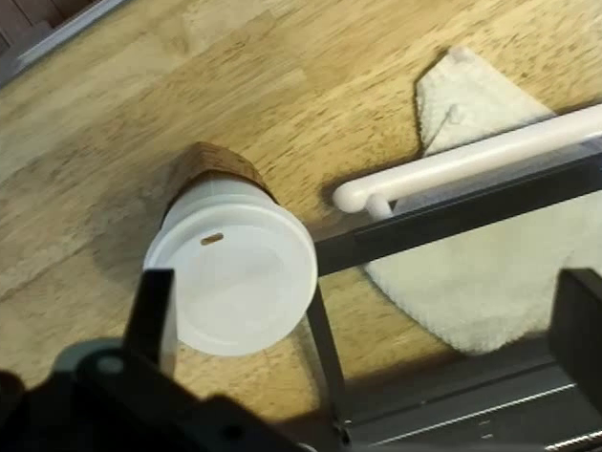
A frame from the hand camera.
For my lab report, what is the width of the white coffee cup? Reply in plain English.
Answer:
Approximately 3.3 in.
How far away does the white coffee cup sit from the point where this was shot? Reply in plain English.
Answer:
I'd estimate 13.3 in.
